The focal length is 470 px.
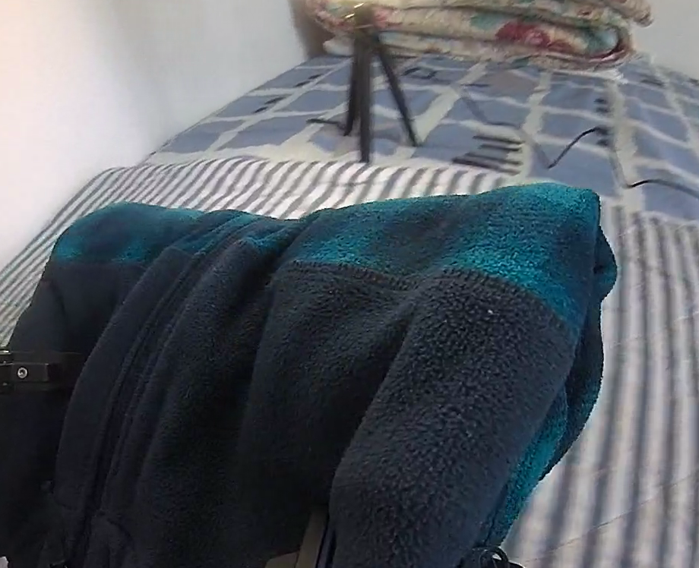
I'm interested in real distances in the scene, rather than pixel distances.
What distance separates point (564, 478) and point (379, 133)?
0.554m

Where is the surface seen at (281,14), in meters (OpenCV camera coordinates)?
(-0.178, -0.686, 1.033)

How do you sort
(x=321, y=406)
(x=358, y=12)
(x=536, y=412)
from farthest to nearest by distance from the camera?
(x=358, y=12)
(x=321, y=406)
(x=536, y=412)

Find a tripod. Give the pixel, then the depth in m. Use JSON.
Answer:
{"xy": [362, 60], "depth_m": 0.528}

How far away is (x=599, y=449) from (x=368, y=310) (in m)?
0.218

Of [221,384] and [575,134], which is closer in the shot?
[221,384]

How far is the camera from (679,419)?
0.258m

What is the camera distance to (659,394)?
0.277 metres

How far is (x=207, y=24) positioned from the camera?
2.805ft

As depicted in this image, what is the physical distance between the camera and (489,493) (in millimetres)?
78

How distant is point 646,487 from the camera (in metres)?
0.226

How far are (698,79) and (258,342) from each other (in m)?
1.621

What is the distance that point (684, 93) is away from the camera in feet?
3.002

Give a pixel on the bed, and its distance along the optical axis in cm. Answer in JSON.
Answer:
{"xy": [689, 402], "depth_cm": 26.7}

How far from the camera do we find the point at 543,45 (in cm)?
92.2

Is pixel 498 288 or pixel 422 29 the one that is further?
pixel 422 29

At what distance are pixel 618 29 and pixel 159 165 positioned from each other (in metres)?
0.962

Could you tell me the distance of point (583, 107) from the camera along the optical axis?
0.757 meters

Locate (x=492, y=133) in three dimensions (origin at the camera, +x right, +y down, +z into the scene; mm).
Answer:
(204, -233, 656)

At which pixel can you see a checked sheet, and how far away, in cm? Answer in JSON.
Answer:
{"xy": [537, 113], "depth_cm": 72.4}
